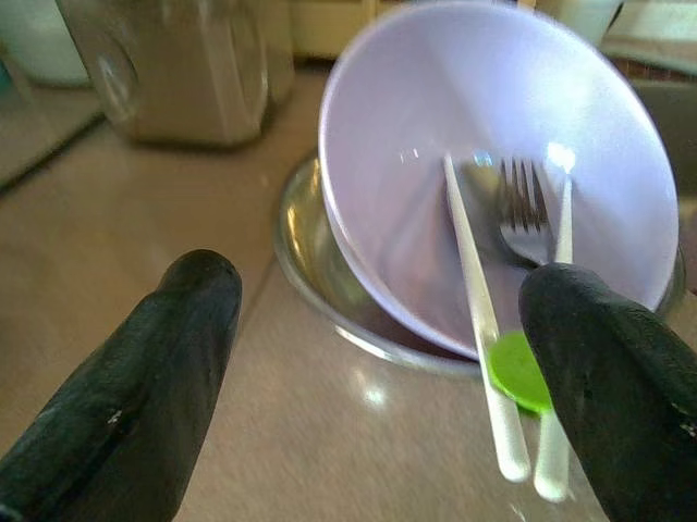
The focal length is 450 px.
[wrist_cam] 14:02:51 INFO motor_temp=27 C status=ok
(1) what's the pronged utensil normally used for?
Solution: It's a fork, normally used for picking up and eating food.
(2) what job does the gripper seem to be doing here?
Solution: Handling dishes and utensils on a counter
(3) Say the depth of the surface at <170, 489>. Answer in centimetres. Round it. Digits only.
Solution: 7
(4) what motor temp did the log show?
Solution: 27 C
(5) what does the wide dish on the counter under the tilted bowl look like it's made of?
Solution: It looks like shiny metal, probably stainless steel.
